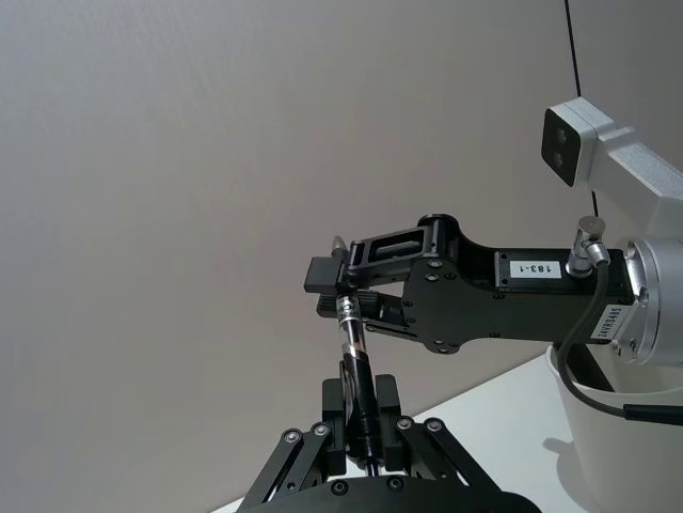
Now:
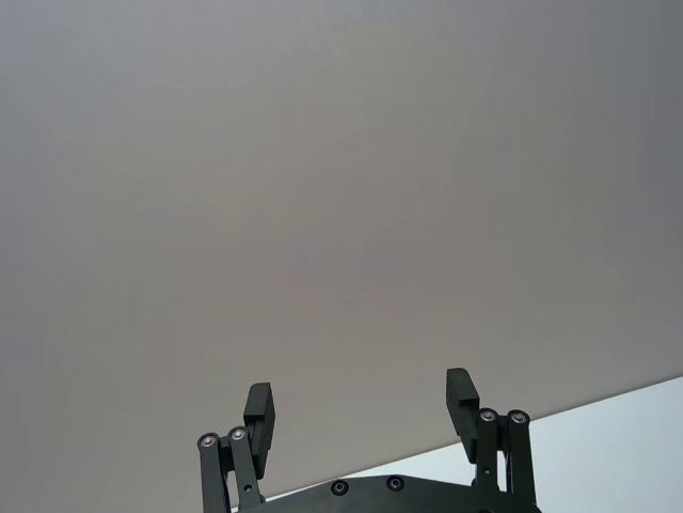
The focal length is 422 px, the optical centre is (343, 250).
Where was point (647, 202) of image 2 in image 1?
hidden
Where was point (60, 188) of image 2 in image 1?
out of view
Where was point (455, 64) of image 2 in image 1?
[247, 129]
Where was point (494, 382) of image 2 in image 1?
[306, 416]
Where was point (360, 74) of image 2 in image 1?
[158, 132]
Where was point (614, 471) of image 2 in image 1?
hidden
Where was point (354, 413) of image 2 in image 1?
[166, 465]
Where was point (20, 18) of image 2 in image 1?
out of view
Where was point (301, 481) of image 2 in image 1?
out of view
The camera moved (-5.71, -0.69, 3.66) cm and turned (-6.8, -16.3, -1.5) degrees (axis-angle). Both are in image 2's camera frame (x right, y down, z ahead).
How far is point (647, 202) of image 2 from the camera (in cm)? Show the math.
Match in image 1: hidden, so can't triangulate
Depth ≈ 32.9 cm
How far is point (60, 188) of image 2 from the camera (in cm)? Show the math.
Match in image 1: out of view, so can't triangulate
Depth ≈ 31.1 cm
